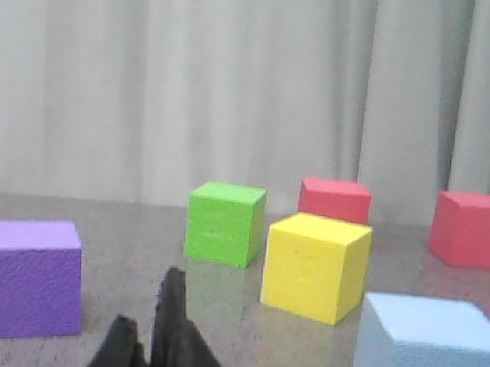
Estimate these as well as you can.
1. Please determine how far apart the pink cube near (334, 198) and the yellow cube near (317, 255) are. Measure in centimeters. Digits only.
18.2
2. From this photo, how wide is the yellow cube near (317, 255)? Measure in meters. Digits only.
0.080
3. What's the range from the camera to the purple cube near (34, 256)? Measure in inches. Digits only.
15.6
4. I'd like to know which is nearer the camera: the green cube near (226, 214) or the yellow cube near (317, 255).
yellow cube
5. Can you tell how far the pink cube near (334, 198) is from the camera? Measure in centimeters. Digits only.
62.5
